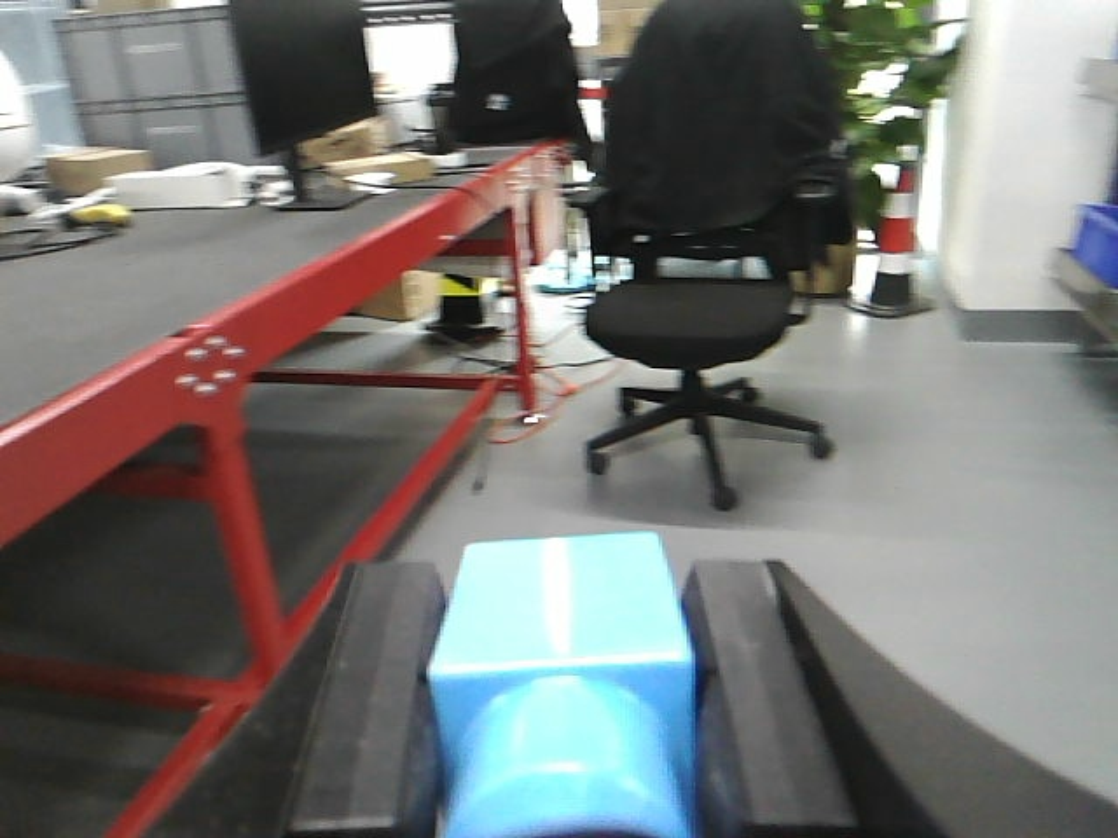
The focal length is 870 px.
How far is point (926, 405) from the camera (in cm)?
240.5
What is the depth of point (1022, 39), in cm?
244.5
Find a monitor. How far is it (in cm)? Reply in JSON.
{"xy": [301, 48], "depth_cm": 182.5}
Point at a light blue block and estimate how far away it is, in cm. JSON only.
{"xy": [549, 751], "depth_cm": 8.2}
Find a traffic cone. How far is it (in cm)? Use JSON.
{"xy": [891, 297], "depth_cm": 309.9}
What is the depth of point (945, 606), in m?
1.671
